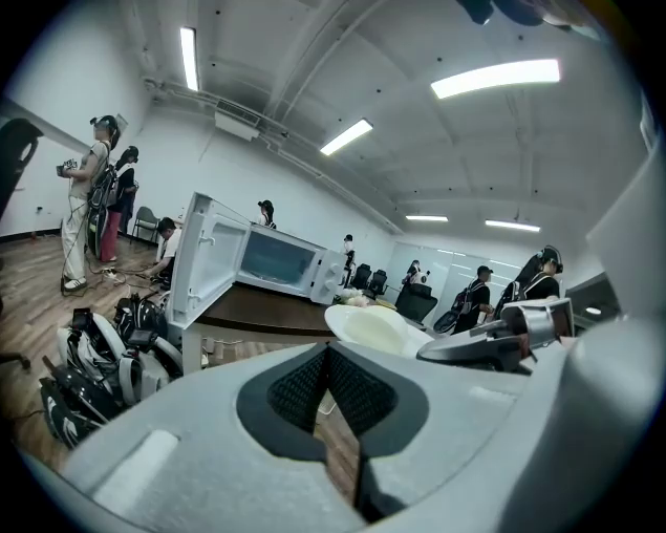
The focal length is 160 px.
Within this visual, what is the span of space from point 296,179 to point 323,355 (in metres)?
4.157

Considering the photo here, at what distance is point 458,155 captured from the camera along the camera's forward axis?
91.79 inches

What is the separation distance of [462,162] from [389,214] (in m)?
2.628

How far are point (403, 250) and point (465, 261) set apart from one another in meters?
2.018

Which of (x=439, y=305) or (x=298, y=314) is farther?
(x=439, y=305)

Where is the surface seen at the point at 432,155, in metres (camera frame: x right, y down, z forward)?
(2.142, -2.368, 2.664)

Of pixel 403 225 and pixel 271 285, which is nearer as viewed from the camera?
pixel 271 285

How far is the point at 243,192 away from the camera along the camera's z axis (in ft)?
9.992

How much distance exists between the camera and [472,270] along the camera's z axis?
343.9 centimetres

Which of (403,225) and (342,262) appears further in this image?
(403,225)

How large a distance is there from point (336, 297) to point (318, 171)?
351.6cm

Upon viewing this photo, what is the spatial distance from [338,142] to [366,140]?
3.697 feet

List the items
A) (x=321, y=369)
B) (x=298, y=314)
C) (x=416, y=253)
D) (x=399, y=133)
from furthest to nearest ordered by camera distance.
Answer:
(x=416, y=253), (x=399, y=133), (x=298, y=314), (x=321, y=369)

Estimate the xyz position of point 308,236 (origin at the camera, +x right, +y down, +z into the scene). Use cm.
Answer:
(-61.8, -76.9, 398.9)

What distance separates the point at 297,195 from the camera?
3635 millimetres

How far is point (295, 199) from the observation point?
11.926ft

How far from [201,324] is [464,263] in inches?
203.09

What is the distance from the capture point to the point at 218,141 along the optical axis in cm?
245.8

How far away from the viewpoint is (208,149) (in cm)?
240.4

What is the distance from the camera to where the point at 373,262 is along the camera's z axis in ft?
17.094

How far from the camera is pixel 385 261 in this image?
17.882 feet

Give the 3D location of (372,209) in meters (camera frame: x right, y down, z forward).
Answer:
(1.168, -1.674, 4.416)

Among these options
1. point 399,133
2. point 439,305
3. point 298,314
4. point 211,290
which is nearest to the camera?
point 211,290
